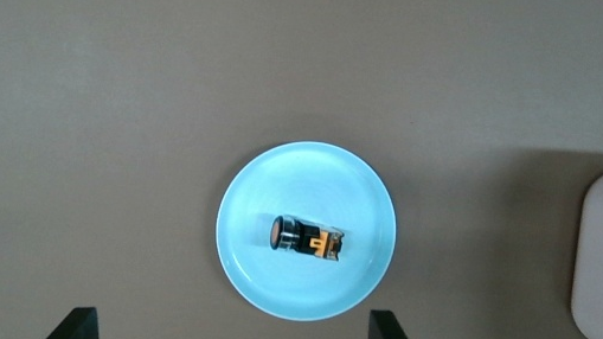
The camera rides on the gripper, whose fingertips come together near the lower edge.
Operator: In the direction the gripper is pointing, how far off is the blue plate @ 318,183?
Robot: 32.0 cm
